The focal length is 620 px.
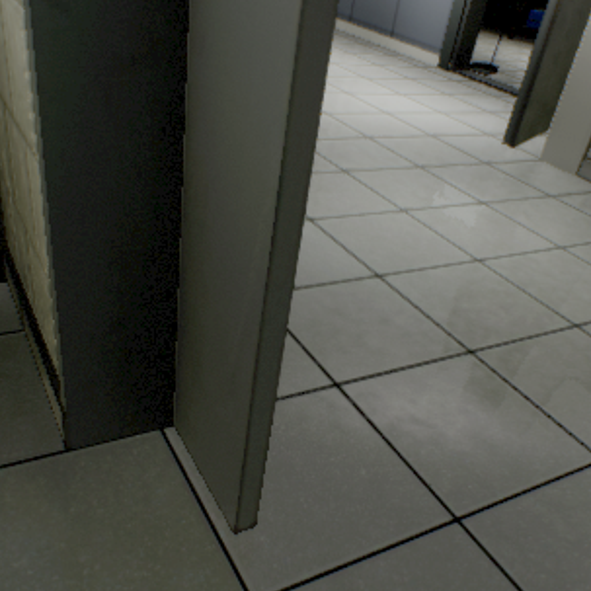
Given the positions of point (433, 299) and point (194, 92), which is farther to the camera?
point (433, 299)

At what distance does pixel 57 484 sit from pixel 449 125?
384cm

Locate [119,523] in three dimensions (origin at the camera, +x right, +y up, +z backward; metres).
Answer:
(-0.35, -0.46, -1.20)

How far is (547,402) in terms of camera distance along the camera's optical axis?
1763mm

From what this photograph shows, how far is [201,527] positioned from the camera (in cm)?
122

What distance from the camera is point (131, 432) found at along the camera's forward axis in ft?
4.66

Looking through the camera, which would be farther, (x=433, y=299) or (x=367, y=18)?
(x=367, y=18)

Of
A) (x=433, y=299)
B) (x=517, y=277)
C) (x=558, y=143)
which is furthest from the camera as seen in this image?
(x=558, y=143)

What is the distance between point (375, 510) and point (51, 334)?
2.69 feet

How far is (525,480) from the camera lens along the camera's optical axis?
147 cm

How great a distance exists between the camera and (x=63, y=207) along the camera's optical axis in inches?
42.9

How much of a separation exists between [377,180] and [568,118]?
1.39 meters

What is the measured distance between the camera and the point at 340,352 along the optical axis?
1841 mm

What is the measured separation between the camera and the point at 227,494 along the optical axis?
1218mm

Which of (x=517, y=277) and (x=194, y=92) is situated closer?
(x=194, y=92)

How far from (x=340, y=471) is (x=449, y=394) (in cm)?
47

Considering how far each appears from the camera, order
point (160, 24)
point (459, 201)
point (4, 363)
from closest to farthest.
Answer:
point (160, 24) < point (4, 363) < point (459, 201)

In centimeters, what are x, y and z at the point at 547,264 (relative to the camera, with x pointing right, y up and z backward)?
(104, 12, -261)

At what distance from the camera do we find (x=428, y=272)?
239 cm

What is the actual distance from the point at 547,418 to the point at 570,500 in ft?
0.99

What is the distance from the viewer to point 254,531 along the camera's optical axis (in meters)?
1.23

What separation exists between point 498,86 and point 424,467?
514 cm

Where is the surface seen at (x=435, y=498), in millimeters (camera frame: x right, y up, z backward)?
(318, -465, -1382)
